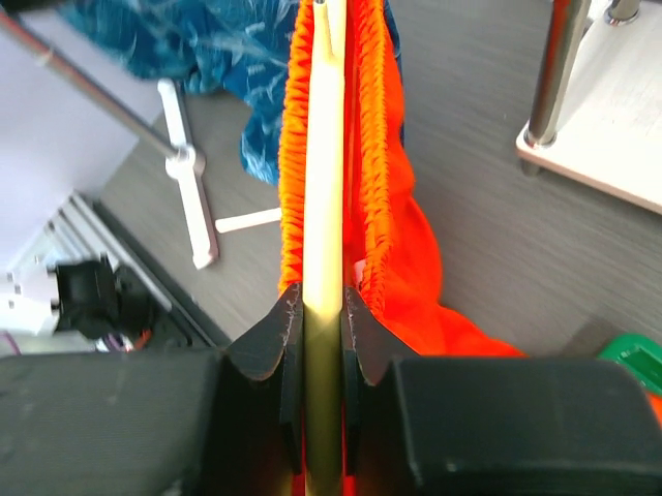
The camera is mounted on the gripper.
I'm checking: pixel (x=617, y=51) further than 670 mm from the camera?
No
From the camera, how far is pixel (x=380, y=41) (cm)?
17.2 cm
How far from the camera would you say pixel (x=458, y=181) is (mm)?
496 mm
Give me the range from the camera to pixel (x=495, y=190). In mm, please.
476 mm
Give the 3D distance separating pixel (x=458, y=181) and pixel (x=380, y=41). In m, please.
0.350 m
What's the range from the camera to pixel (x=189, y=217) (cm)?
60.2 cm
